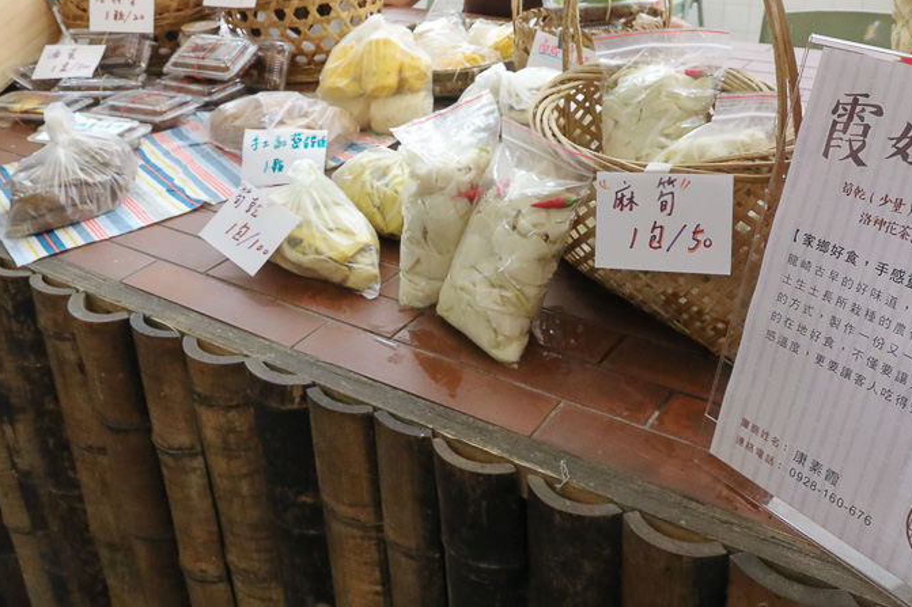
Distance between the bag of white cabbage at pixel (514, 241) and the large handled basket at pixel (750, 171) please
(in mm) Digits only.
208

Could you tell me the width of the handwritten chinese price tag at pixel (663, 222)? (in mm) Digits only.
115

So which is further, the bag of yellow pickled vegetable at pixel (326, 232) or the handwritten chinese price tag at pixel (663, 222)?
bag of yellow pickled vegetable

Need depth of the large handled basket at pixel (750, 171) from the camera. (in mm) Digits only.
827

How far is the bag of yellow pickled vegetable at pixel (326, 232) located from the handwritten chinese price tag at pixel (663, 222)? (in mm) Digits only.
367

